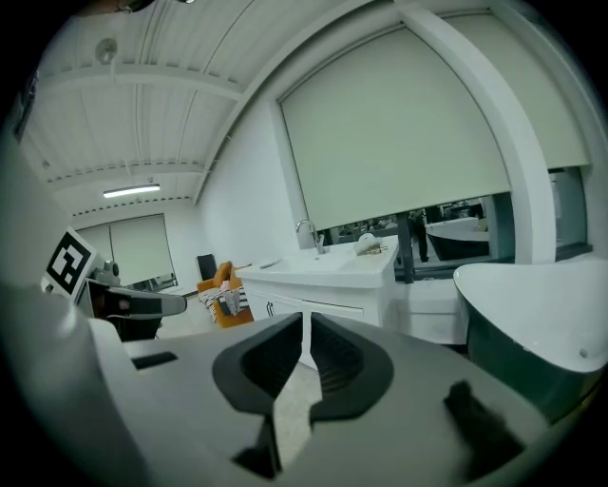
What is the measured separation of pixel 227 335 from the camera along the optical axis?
0.063 m

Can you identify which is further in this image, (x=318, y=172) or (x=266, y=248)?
(x=266, y=248)

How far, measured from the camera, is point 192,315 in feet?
6.959

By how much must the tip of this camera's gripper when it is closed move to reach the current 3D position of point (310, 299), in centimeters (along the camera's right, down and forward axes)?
(2.2, 19.3, 50.6)

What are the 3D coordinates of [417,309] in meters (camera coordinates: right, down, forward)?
(0.692, 0.413, 0.721)

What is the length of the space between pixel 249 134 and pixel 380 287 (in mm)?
2084

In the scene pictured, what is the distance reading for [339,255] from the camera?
2.779ft

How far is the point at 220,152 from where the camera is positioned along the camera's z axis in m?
2.116

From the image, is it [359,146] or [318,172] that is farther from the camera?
[318,172]

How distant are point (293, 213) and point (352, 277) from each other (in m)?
0.956

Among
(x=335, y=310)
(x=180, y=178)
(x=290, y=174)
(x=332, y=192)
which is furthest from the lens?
(x=180, y=178)

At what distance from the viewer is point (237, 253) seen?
2.193m

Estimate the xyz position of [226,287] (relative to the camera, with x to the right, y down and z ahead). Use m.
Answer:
(-1.257, 0.690, 2.026)

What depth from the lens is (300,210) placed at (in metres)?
1.326

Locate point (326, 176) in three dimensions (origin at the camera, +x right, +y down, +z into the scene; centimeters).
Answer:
(16.7, -57.9, 116.4)

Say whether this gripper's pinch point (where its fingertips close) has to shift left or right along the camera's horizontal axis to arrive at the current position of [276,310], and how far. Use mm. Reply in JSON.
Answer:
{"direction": "left", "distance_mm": 174}

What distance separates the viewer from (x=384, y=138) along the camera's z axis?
808 mm

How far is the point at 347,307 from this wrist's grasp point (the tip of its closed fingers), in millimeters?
460

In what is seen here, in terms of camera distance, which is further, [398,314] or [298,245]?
[298,245]

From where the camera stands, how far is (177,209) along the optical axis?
3300 millimetres

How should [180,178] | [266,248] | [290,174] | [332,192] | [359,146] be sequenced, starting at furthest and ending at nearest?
[180,178]
[266,248]
[290,174]
[332,192]
[359,146]

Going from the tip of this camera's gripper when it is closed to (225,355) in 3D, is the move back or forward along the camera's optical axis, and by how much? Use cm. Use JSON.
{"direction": "back", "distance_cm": 6.1}

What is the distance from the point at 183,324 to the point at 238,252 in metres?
1.605

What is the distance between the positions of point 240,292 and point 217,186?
7.178ft

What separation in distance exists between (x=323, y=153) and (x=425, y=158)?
2.608 ft

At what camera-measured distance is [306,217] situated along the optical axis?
137.0cm

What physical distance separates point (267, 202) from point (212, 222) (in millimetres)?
2242
